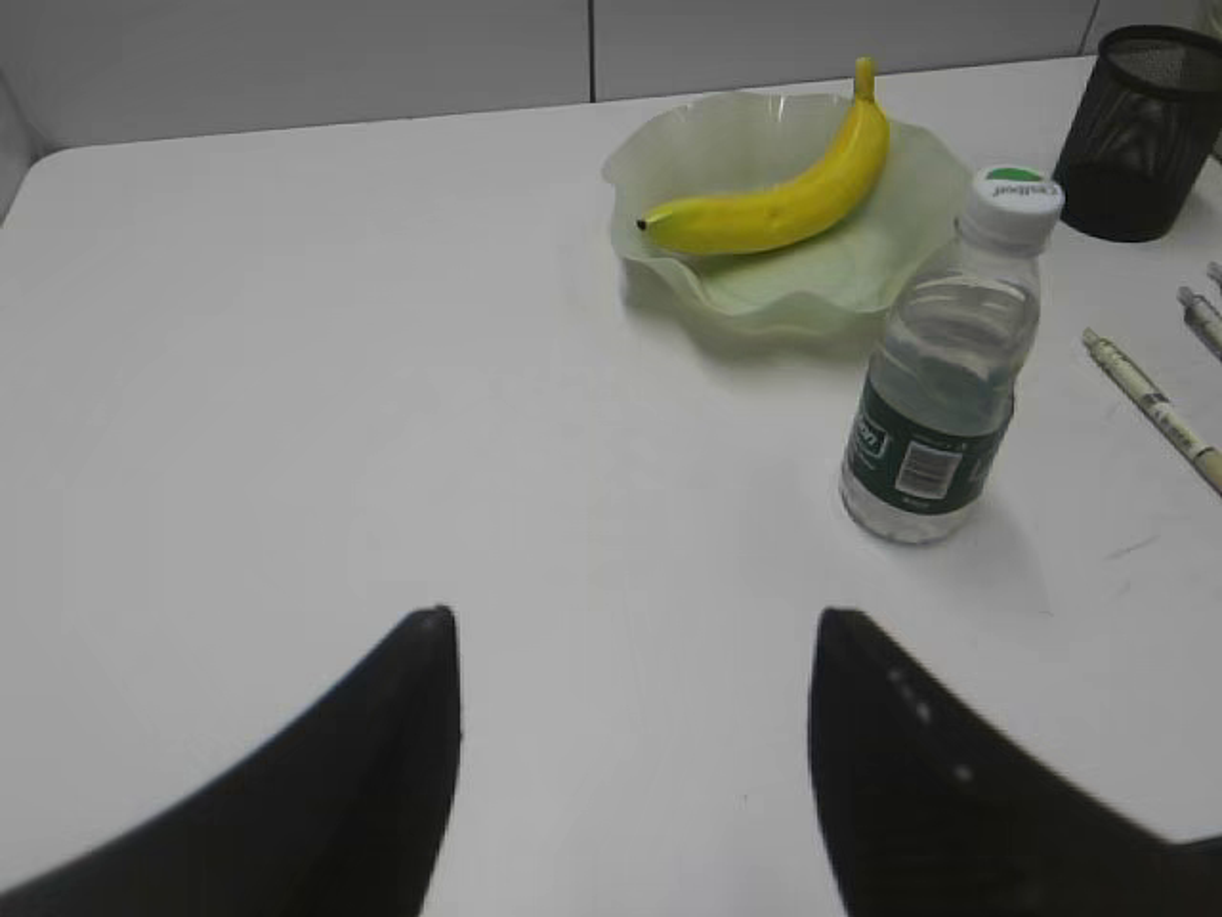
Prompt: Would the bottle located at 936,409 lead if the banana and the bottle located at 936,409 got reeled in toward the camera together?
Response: yes

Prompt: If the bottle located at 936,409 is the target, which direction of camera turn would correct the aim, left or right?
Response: right

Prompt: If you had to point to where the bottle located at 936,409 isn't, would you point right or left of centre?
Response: left

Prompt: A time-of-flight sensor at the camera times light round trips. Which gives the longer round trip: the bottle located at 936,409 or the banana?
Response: the banana

